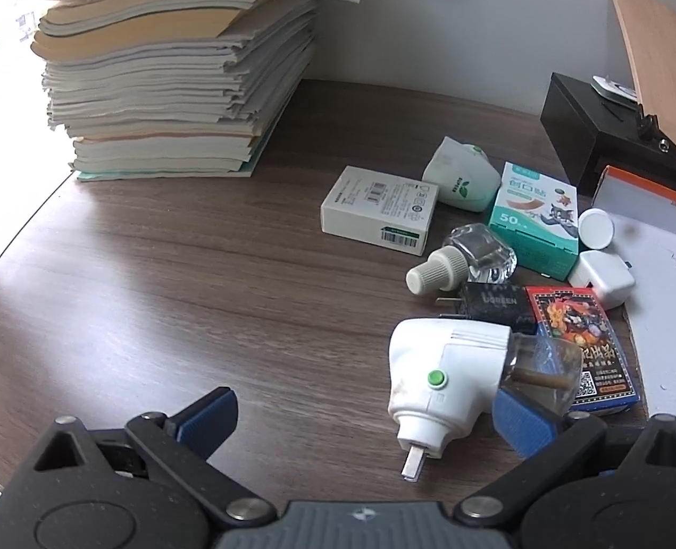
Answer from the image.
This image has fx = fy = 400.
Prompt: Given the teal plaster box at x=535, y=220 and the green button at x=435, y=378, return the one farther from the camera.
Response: the teal plaster box

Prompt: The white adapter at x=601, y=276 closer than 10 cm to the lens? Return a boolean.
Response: false

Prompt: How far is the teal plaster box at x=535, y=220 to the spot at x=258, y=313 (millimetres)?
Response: 203 mm

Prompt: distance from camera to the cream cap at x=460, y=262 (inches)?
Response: 9.3 in

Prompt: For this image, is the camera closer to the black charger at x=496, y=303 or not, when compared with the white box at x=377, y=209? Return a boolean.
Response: true

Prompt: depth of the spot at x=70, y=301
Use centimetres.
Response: 24.6 cm

